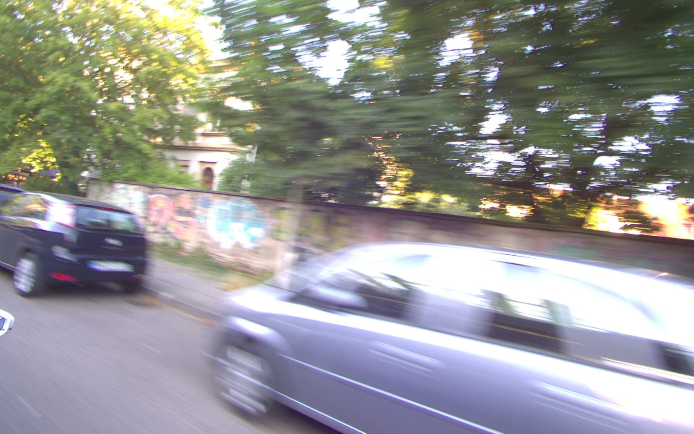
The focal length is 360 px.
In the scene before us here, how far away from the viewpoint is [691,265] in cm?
512

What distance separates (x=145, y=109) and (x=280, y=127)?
48.4 feet

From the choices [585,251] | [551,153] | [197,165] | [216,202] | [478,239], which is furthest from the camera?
[197,165]

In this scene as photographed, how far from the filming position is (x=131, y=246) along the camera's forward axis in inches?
231

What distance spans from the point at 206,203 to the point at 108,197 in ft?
18.6

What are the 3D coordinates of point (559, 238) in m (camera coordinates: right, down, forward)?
(3.55, 0.19, 5.99)

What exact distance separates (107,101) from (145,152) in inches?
107

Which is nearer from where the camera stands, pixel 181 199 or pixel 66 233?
pixel 66 233

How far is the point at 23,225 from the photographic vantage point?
542 centimetres

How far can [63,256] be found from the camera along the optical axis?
5049 millimetres

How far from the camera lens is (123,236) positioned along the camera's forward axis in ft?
19.1

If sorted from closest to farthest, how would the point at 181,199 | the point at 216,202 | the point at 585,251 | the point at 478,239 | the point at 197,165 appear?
the point at 585,251 < the point at 478,239 < the point at 216,202 < the point at 181,199 < the point at 197,165

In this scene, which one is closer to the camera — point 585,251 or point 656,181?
point 585,251

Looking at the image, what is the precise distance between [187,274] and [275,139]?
4270 mm

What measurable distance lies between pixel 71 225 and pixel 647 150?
7720 mm

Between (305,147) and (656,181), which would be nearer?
(305,147)

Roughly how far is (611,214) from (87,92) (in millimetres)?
17819

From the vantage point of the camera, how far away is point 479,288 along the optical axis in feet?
8.83

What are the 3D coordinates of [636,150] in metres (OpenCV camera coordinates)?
(3.37, -0.86, 4.17)

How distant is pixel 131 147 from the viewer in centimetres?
1405

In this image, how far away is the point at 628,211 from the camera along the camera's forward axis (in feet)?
35.6

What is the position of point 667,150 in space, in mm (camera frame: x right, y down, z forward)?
(3684, -853, 4128)

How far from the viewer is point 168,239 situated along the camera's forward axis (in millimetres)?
11147
